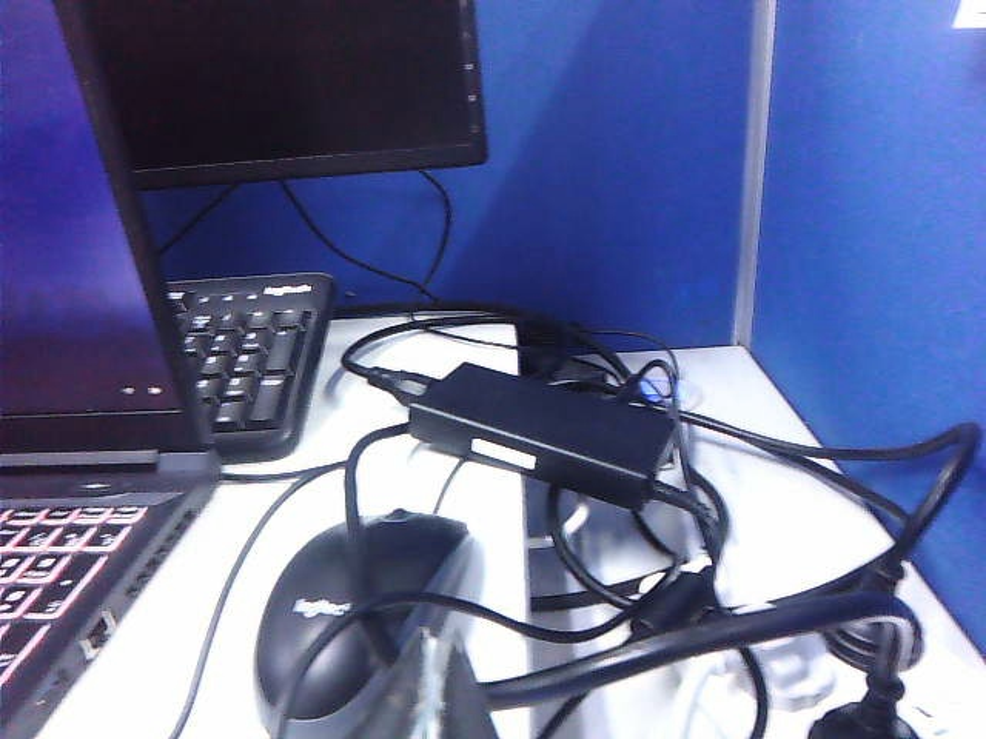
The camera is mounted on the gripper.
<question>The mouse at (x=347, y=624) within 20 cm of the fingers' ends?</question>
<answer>yes</answer>
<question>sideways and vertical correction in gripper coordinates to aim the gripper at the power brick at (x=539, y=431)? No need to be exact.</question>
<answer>right by 2 cm / down by 13 cm</answer>
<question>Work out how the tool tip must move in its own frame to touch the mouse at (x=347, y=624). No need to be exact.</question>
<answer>left by 4 cm / down by 9 cm / forward by 8 cm</answer>
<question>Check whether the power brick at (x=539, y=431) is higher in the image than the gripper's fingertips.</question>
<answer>yes</answer>
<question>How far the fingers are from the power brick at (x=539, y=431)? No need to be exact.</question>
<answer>26 cm</answer>
